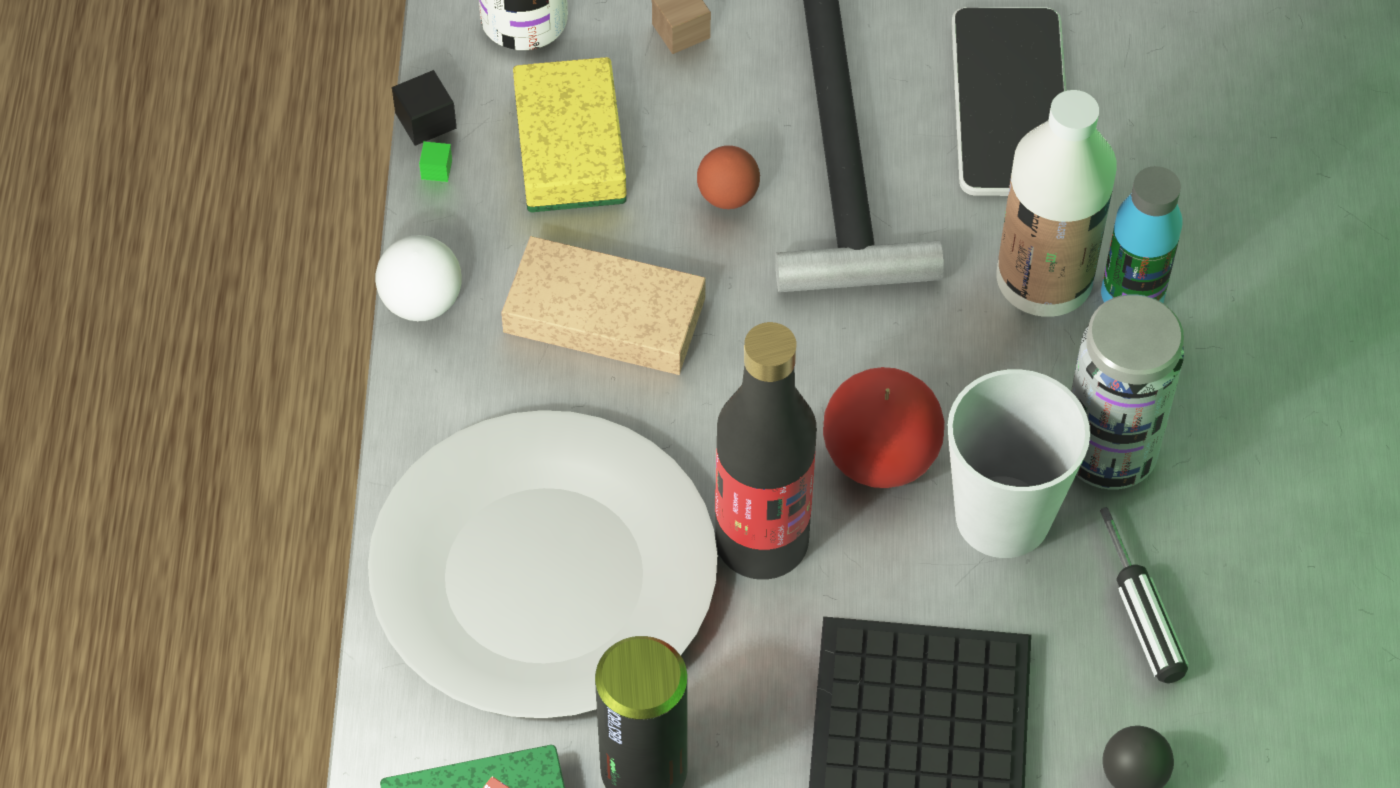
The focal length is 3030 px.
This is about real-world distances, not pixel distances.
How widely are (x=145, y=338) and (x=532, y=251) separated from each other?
1013 millimetres

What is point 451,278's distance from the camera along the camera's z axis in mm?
1990

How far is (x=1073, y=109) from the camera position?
188.4 centimetres

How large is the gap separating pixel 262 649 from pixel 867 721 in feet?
3.416

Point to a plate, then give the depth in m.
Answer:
(538,559), 1.924 m

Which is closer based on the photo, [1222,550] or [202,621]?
[1222,550]

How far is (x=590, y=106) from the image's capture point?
207.7 cm

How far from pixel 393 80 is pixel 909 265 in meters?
1.198

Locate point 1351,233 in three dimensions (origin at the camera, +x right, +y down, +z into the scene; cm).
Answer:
(44.3, -10.9, 206.2)

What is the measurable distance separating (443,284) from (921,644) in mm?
394

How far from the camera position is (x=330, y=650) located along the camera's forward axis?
2.764 m

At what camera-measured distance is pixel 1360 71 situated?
2134mm

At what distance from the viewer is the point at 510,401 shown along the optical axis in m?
1.990

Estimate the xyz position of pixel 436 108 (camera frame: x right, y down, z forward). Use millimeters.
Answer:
(-180, -195, 2075)

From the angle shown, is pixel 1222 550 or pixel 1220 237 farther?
pixel 1220 237

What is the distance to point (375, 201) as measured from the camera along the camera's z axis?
302.4 centimetres

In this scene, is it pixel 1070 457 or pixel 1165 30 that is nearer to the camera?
pixel 1070 457

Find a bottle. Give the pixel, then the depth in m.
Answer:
(1056, 209), 1.921 m

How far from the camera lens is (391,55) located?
3.120 meters
